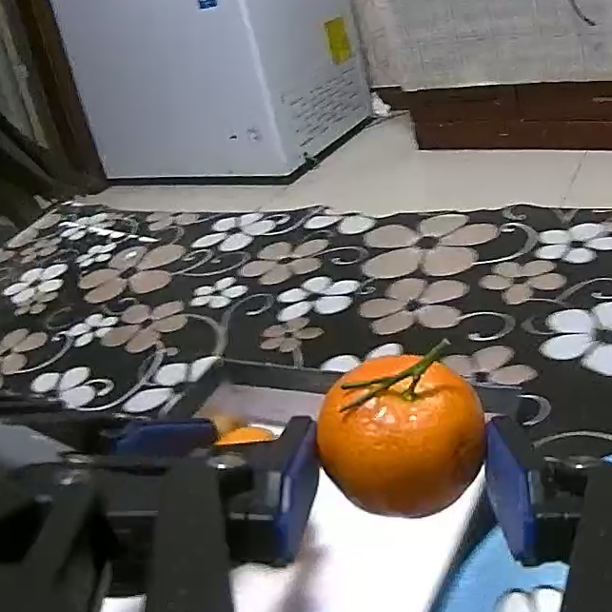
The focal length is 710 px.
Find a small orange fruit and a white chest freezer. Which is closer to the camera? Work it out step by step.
Small orange fruit: at (404, 449), depth ≈ 13.0 cm
White chest freezer: at (204, 11), depth ≈ 182.1 cm
Depths: 13.0 < 182.1
Answer: small orange fruit
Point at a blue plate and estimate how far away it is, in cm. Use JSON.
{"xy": [494, 587], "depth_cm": 23.8}
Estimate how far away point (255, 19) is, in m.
1.808
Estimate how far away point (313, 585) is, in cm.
28.0
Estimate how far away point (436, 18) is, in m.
1.793
